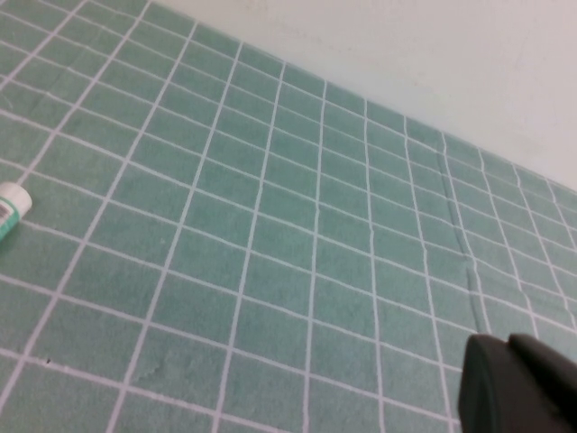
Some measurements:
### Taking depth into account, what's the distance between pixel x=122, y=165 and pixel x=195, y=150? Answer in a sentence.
Pixel x=195, y=150 lies at a distance from pixel x=122, y=165 of about 6.4 centimeters.

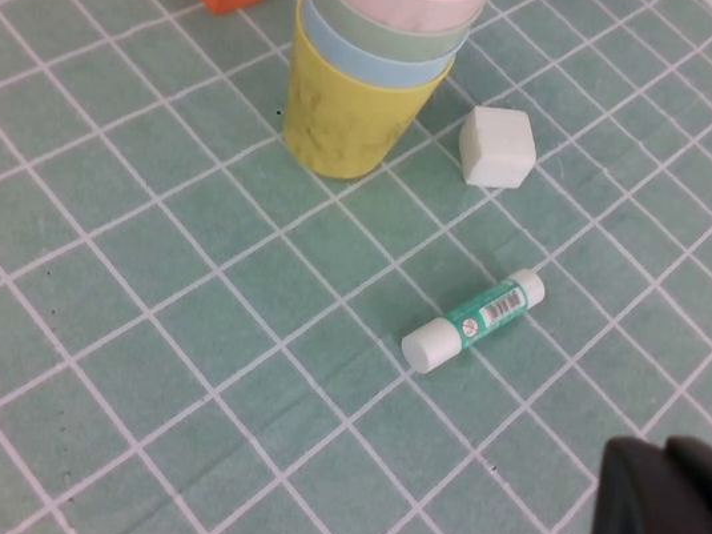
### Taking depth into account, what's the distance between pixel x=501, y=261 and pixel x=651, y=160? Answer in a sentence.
Pixel x=651, y=160 lies at a distance from pixel x=501, y=261 of about 14.6 centimeters.

